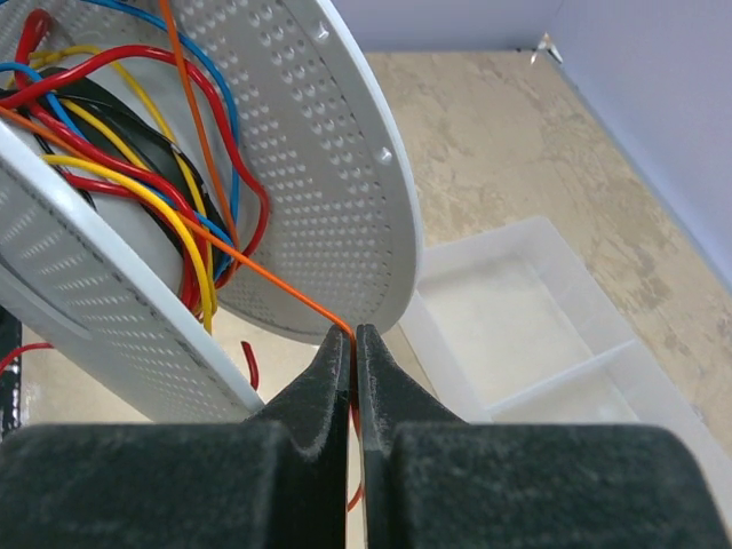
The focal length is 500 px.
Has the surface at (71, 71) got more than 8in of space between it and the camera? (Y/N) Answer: N.
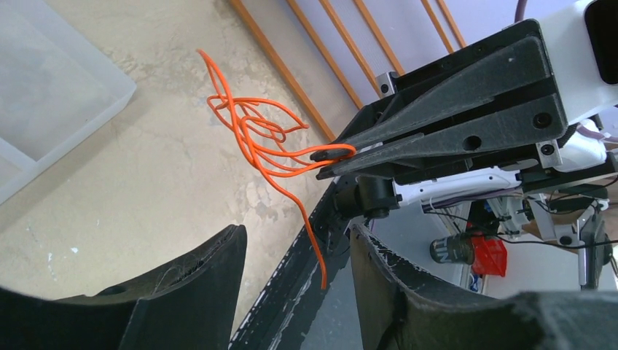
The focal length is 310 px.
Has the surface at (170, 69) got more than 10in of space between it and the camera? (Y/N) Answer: Y.
